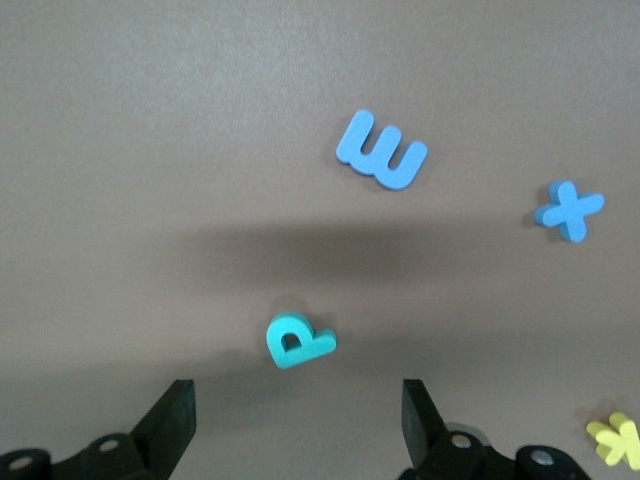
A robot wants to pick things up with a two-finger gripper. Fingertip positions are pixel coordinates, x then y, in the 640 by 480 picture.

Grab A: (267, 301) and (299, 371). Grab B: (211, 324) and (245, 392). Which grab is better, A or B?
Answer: A

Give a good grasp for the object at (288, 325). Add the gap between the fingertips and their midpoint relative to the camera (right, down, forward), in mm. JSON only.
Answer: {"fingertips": [[232, 375], [372, 299]], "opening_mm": 79, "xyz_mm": [-11, 46, 192]}

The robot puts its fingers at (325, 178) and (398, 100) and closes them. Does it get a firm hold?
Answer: Yes

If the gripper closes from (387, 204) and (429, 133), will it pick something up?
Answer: Yes

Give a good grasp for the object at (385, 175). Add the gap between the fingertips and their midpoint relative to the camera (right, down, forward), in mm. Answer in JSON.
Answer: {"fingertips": [[353, 197], [405, 106]], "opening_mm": 46, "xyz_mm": [25, -42, 176]}

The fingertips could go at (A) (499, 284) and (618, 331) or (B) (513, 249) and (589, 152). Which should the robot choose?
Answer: B

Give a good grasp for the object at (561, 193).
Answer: [[525, 187], [603, 229]]

